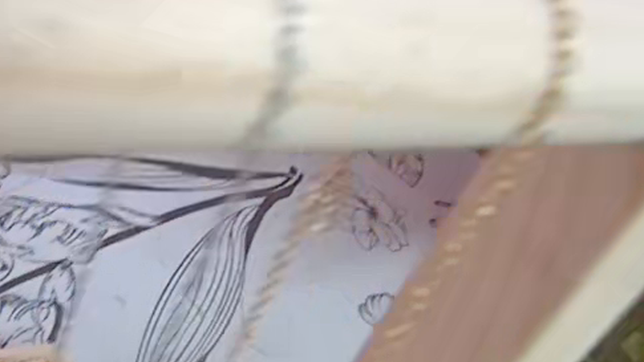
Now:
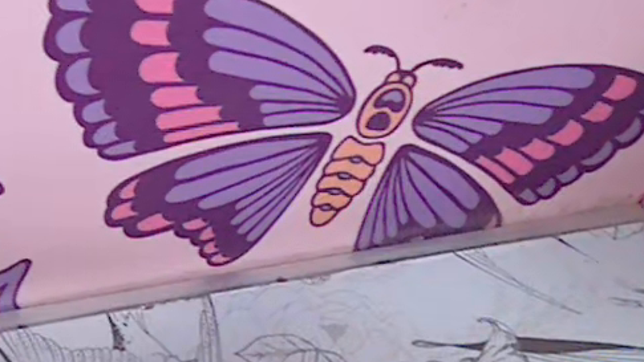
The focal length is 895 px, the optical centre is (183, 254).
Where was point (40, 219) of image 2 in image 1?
out of view
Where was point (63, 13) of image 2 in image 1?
out of view
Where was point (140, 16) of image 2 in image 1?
out of view
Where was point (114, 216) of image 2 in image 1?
out of view
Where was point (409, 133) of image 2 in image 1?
out of view
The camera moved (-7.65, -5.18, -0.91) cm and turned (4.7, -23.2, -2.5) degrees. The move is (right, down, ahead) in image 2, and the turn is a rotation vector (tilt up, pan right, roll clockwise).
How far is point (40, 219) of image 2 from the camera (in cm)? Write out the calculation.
Same point in image 1: out of view, so can't triangulate
Depth ≈ 43.6 cm
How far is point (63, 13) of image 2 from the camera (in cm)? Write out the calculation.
Same point in image 1: out of view, so can't triangulate
Depth ≈ 37.6 cm
